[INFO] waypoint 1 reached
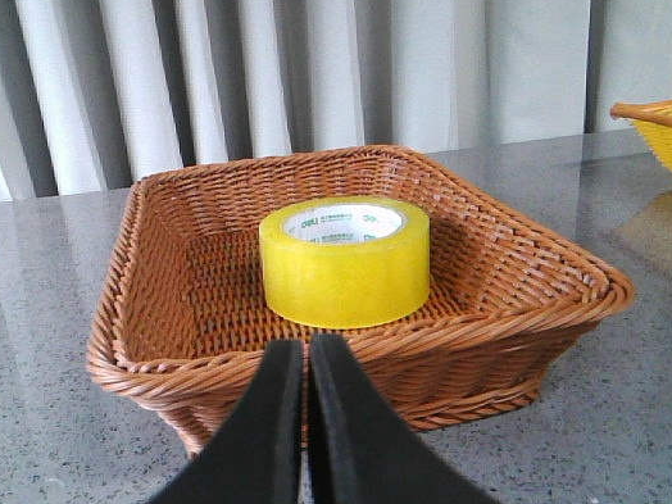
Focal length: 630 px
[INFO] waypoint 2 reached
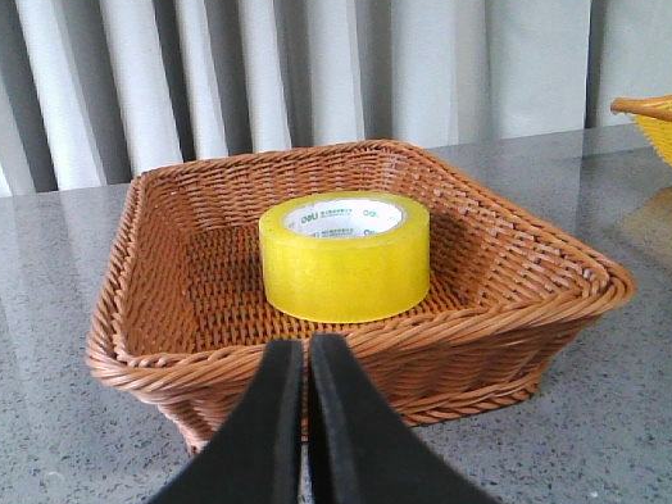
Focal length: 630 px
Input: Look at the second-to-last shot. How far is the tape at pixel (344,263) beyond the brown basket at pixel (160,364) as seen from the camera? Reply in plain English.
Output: Estimated 4.6 inches.
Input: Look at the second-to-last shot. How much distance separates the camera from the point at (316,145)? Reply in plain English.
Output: About 30.9 inches.
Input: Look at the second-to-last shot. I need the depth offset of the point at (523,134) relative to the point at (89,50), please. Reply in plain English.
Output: 4.6 inches behind.
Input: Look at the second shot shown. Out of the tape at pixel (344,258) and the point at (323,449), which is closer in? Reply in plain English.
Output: Going with the point at (323,449).
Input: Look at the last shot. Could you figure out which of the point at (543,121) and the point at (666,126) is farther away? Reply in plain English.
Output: That would be the point at (543,121).
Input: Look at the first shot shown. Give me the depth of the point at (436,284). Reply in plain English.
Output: The camera is 16.8 inches from the point at (436,284).
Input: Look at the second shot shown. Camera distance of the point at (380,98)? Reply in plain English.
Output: Approximately 30.9 inches.
